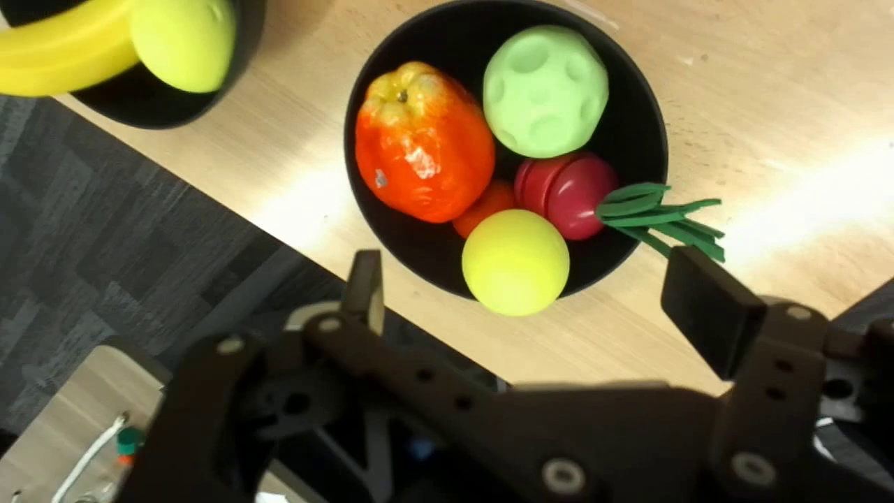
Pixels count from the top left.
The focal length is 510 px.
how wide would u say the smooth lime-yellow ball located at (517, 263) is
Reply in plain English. The smooth lime-yellow ball located at (517, 263) measures 5.8 centimetres across.
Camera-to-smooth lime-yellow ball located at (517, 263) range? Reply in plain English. The smooth lime-yellow ball located at (517, 263) sits 27.1 centimetres from the camera.
